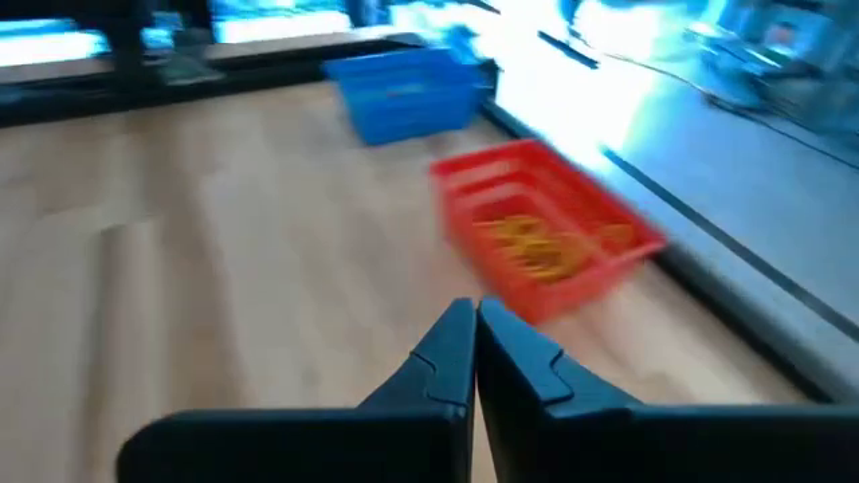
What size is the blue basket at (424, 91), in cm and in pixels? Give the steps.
Physical span ≈ 14.4 cm
Edges: (345, 104), (479, 85)
Span in pixels = √((479 − 345)² + (104 − 85)²) = 135 px
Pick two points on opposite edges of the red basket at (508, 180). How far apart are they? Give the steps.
Physical span ≈ 11.7 cm
Edges: (475, 265), (584, 176)
Span in pixels = √((584 − 475)² + (265 − 176)²) = 141 px
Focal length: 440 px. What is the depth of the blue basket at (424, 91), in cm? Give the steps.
Depth = focal length × physical span / span in pixels = 440 × 14.4 / 135 = 46.9 cm
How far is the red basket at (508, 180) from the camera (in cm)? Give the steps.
Depth = focal length × physical span / span in pixels = 440 × 11.7 / 141 = 36.5 cm
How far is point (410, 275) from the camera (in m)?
0.34
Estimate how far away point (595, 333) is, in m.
0.31
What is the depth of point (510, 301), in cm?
31.4
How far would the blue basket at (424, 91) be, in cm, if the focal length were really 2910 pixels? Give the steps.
Depth = focal length × physical span / span in pixels = 2910 × 14.4 / 135 = 310.4 cm
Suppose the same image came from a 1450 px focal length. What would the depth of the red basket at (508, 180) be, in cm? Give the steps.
Depth = focal length × physical span / span in pixels = 1450 × 11.7 / 141 = 120.3 cm
